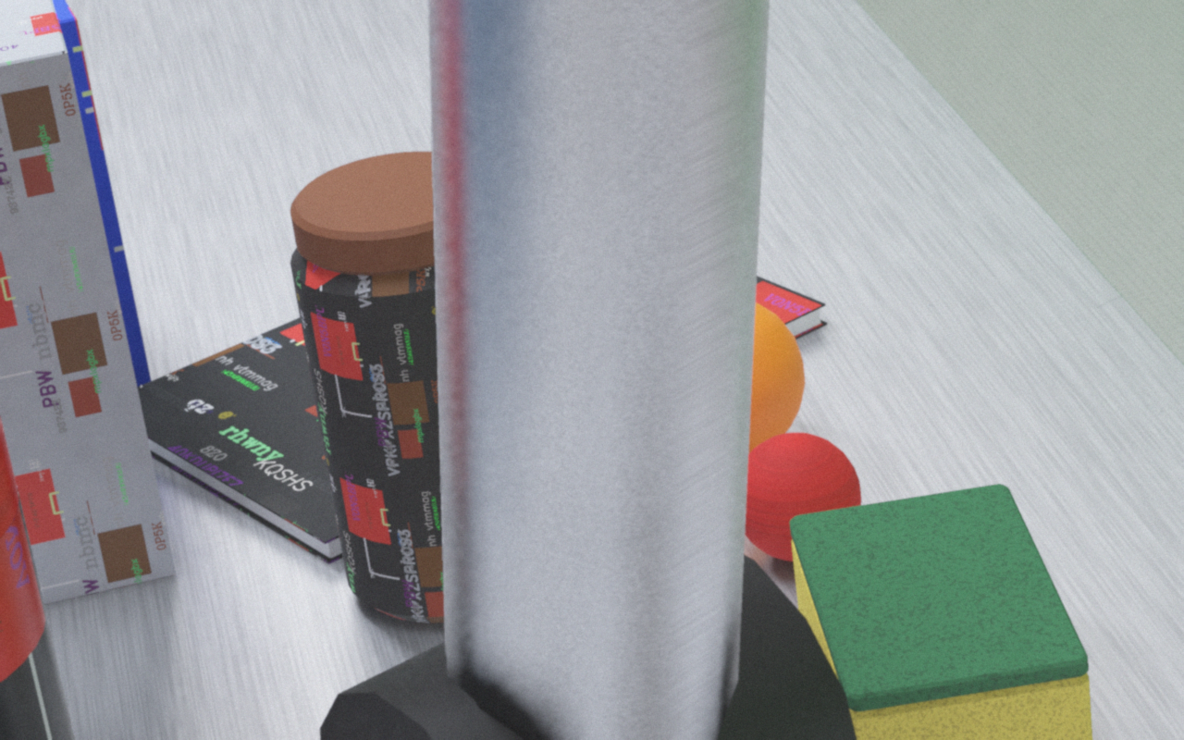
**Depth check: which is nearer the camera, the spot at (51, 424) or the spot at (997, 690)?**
the spot at (997, 690)

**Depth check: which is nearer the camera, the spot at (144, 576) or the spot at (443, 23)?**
the spot at (443, 23)

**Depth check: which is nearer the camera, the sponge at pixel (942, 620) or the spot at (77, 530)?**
the sponge at pixel (942, 620)

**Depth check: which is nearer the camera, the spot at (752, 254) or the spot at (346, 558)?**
the spot at (752, 254)

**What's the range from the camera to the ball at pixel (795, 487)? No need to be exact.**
102 centimetres

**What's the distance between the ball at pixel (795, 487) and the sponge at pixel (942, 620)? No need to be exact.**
11 centimetres

